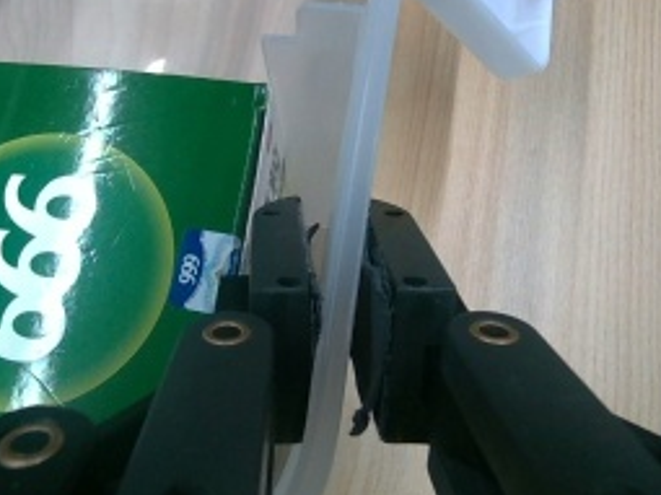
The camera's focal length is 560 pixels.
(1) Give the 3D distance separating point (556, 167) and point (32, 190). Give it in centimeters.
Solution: 15.9cm
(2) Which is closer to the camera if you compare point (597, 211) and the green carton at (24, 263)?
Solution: the green carton at (24, 263)
